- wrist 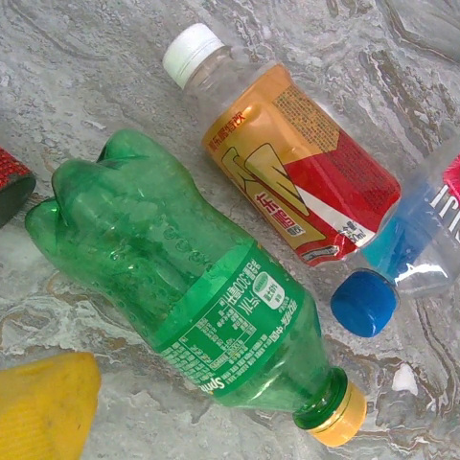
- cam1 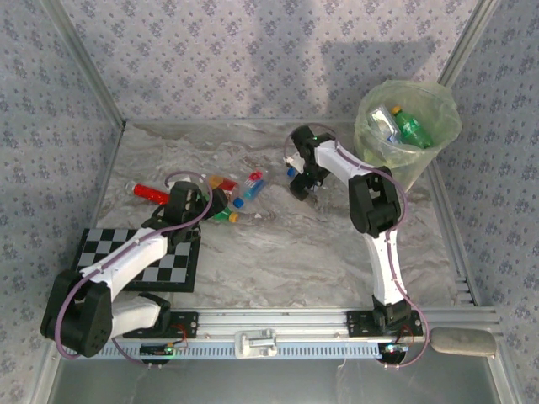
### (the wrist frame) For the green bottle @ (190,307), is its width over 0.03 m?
Yep

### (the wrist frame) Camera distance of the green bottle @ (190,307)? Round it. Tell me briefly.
The distance from the camera to the green bottle @ (190,307) is 0.13 m.

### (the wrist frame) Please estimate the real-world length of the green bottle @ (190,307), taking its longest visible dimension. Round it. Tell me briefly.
Along its longest axis, the green bottle @ (190,307) measures 0.16 m.

